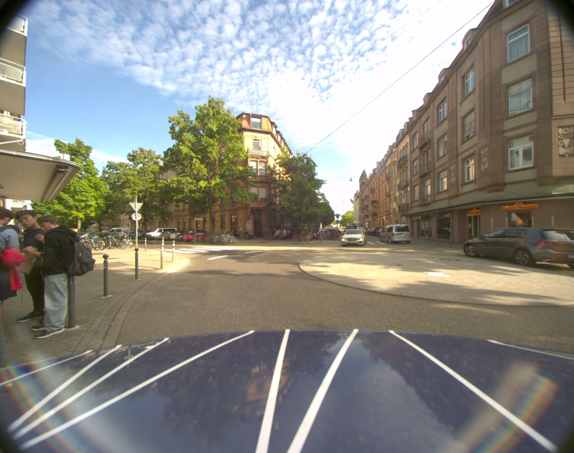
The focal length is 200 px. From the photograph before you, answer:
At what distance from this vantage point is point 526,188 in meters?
12.5

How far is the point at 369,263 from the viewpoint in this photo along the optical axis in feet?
27.1

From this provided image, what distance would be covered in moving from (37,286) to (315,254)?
10.8m

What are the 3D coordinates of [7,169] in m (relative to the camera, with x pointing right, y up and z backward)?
(-8.60, 1.81, -6.18)

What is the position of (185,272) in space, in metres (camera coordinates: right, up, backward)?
(-3.89, -1.67, -7.68)

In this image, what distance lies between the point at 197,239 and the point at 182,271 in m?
16.4

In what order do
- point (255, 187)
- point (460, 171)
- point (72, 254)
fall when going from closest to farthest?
point (72, 254)
point (460, 171)
point (255, 187)

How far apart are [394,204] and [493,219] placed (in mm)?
24763

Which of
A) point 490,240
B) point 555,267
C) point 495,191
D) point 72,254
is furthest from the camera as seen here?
point 495,191

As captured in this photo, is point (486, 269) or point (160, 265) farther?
point (160, 265)

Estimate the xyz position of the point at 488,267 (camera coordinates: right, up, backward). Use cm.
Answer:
(767, -146, -770)

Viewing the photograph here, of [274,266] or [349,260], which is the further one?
[349,260]

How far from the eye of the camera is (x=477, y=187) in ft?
50.6

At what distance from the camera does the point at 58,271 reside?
2.90 metres

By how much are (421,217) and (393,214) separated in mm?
14808

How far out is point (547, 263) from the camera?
21.2 feet

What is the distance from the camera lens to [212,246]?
20.4m

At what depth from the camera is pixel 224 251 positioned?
14.9 m

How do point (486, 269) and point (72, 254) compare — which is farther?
point (486, 269)

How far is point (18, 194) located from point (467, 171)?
3003cm

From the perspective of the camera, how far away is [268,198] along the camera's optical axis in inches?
1060

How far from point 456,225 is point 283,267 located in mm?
18104

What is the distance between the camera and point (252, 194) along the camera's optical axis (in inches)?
938
